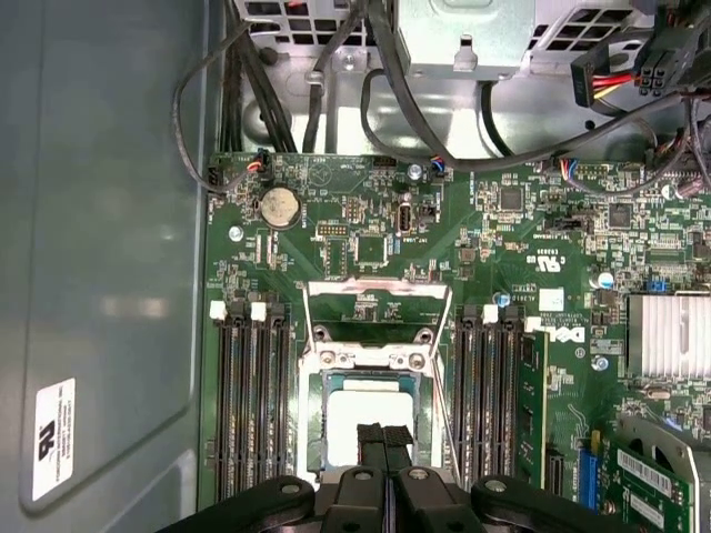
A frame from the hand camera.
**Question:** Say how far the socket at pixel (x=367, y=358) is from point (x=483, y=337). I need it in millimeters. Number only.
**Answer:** 61

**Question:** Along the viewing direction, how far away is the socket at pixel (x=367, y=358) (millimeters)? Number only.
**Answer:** 226

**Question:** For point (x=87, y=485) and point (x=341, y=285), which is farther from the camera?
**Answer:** point (x=341, y=285)

